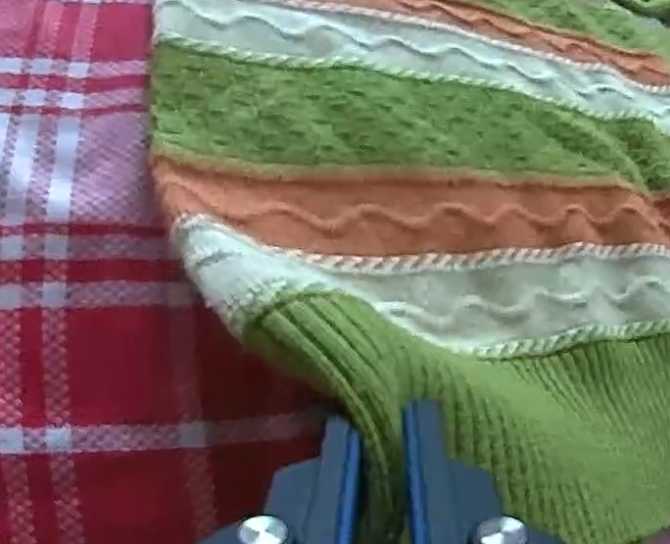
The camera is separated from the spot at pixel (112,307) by 16.2cm.
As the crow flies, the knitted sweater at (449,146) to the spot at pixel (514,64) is 8.0cm.
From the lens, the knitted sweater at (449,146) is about 21.9cm away.
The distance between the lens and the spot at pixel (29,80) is 17.8cm.
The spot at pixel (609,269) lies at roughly 22.1cm from the camera.
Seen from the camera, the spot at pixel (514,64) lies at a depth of 26.4cm.
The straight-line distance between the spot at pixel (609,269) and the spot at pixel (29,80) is 22.8cm.
